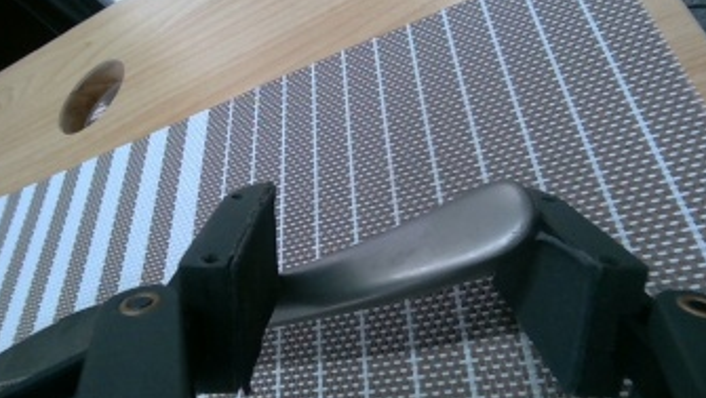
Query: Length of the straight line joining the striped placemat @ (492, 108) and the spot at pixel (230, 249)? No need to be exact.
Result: 9 cm
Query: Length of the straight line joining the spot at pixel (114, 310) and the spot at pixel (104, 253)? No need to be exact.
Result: 13 cm
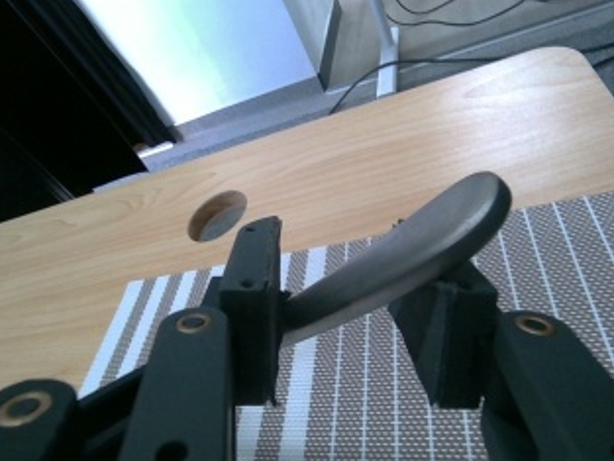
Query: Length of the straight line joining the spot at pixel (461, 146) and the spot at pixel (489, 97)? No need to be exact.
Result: 5 cm
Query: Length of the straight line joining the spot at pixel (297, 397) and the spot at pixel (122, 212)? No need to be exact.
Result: 26 cm
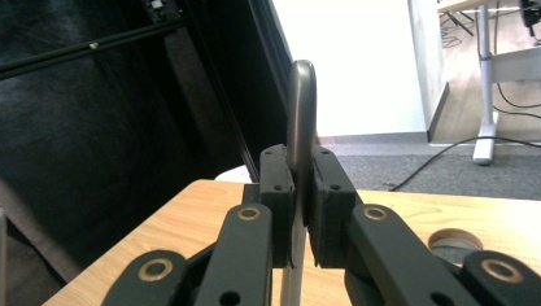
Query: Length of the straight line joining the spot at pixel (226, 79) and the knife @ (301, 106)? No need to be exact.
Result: 147 cm
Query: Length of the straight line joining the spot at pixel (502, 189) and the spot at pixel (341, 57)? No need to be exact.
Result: 104 cm
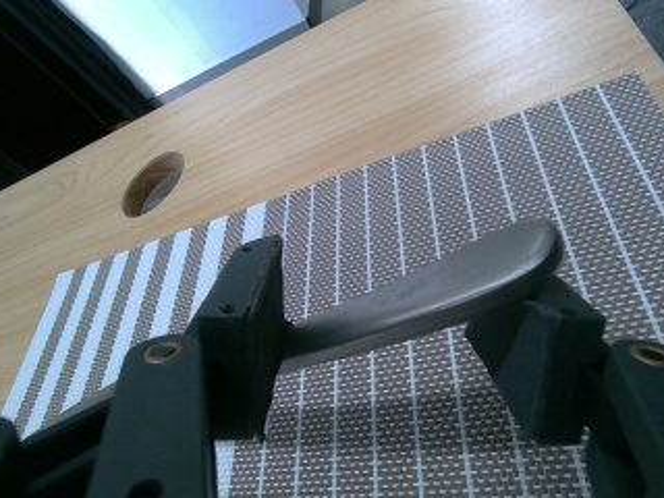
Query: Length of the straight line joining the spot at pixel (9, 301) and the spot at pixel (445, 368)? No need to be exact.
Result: 28 cm
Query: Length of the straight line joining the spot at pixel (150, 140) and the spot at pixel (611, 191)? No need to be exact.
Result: 28 cm
